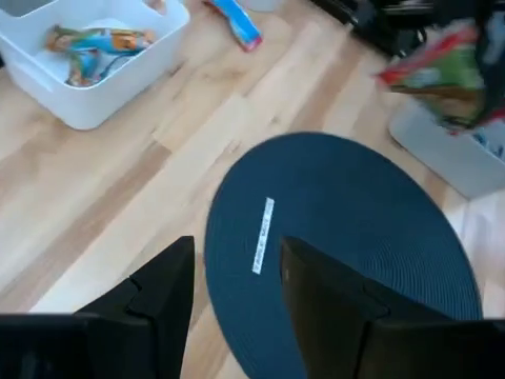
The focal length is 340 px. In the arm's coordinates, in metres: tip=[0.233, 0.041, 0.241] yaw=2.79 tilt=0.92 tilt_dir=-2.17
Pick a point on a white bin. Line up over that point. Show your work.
White bin: pixel (83, 105)
Spot straight below the gripper: (137, 343)
Offset right in the picture ~ -0.087 m
Offset up in the picture ~ 0.216 m
Picture right, in the arm's axes = (cos(yaw), sin(yaw)) = (cos(2.79), sin(2.79)) = (-0.939, 0.344)
Picture up, in the arm's axes = (-sin(yaw), cos(yaw)) = (-0.344, -0.939)
Move = offset right * picture right + offset up * picture up = -0.087 * (-0.939, 0.344) + 0.216 * (-0.344, -0.939) = (0.007, -0.233) m
Target = tip + move = (0.233, 0.041) + (0.007, -0.233) = (0.240, -0.192) m
Length of the move = sqrt(0.007**2 + (-0.233)**2) = 0.233 m
Lined up to begin with (within 0.02 m)? 0.233 >= 0.02, so no
